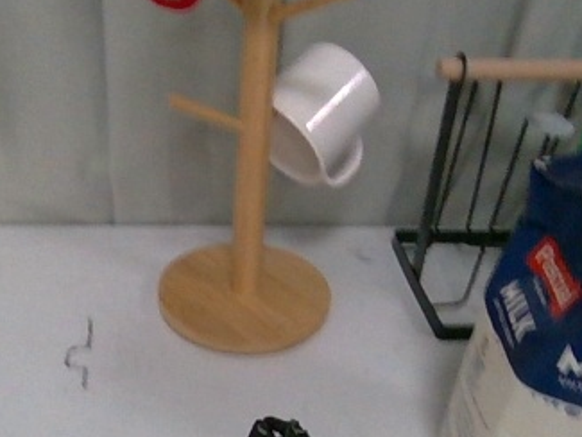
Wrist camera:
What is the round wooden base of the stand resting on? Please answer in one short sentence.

The round wooden base is resting on a white surface.

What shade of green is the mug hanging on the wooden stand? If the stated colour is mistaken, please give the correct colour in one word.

White

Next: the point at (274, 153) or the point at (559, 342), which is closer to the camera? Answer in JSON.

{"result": "point at (559, 342)"}

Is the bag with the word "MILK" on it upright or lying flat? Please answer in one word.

Upright

